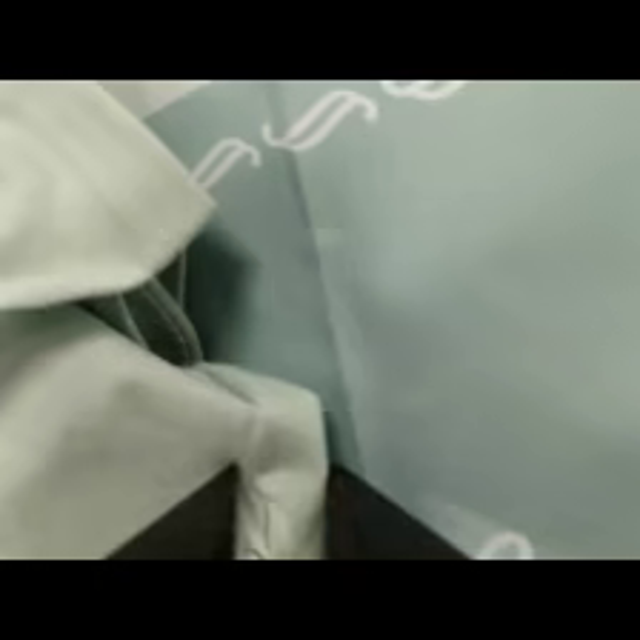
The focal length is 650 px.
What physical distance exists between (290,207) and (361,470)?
68 millimetres

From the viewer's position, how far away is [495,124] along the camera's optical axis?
0.397 feet

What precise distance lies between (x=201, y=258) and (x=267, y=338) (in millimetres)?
31

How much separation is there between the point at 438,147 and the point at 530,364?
0.152ft

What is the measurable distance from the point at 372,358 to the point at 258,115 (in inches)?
2.56

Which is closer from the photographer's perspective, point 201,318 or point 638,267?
point 638,267

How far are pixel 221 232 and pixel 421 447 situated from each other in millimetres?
78

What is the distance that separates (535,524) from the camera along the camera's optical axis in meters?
0.14

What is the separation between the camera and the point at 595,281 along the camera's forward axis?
4.56 inches

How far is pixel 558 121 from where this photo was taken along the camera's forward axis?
0.373ft

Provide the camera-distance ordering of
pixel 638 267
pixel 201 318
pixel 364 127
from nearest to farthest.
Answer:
pixel 638 267 < pixel 364 127 < pixel 201 318

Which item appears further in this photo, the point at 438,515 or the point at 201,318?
the point at 201,318

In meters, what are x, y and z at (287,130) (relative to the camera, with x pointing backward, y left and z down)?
(-0.154, -0.002, -0.053)

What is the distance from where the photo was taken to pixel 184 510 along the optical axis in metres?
0.13

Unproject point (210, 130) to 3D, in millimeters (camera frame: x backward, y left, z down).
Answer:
(-171, 18, -59)

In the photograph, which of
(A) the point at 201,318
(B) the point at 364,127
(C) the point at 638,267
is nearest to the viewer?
(C) the point at 638,267

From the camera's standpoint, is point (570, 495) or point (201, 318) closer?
point (570, 495)

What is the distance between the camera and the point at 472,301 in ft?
0.43

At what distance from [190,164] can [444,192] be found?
3.08 inches

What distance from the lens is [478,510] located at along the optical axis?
14.4cm

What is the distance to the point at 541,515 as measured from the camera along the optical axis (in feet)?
0.44

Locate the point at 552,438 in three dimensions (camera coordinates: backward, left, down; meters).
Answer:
(-0.128, -0.054, 0.016)

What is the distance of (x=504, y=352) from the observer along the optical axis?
13.1cm
